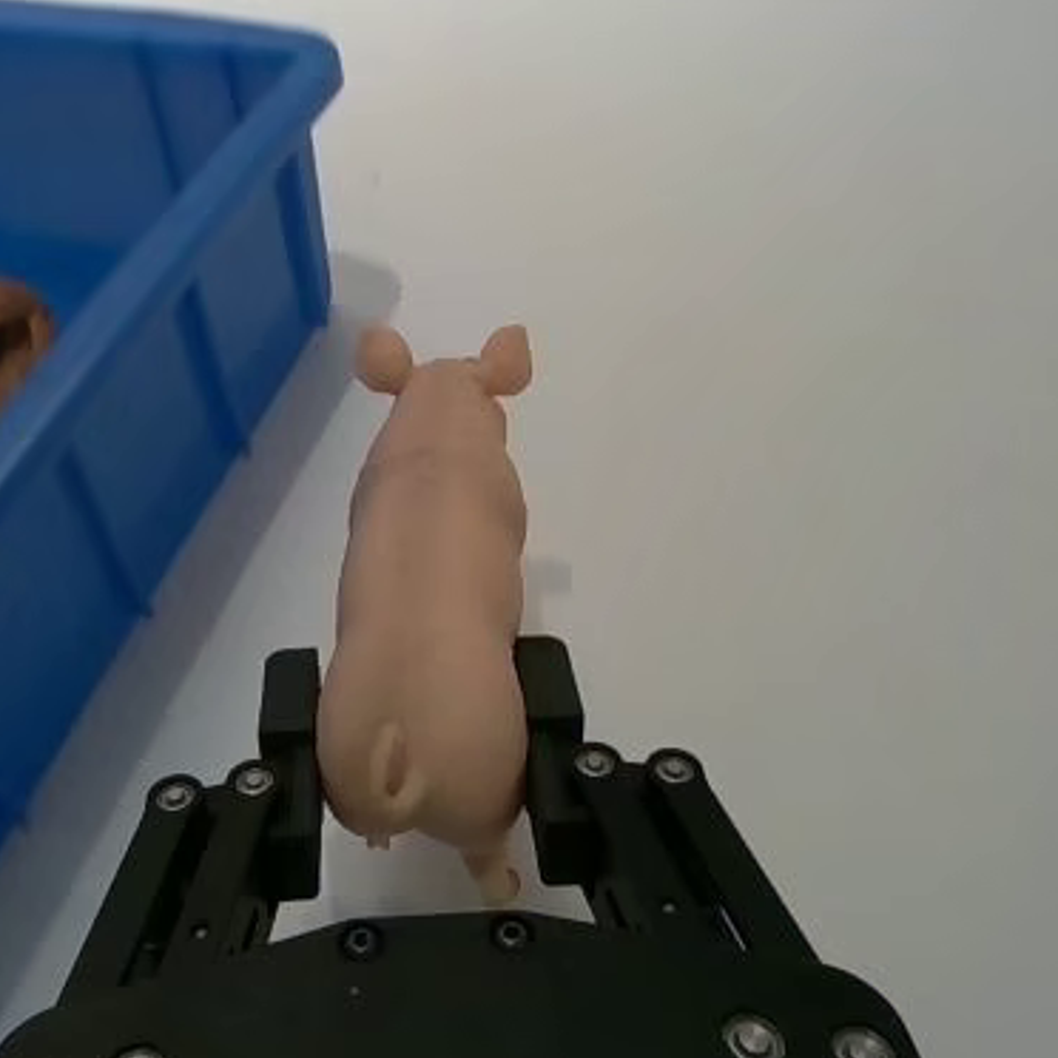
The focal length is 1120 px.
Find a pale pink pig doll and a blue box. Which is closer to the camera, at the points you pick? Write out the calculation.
Pale pink pig doll: pixel (430, 550), depth ≈ 16.5 cm
Blue box: pixel (143, 439), depth ≈ 21.9 cm
Compare the depths: 16.5 < 21.9
Closer to the camera: pale pink pig doll
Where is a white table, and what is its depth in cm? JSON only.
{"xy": [843, 228], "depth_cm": 30.6}
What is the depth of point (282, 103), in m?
0.24
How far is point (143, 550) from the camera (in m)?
0.23
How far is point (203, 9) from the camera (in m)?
0.43
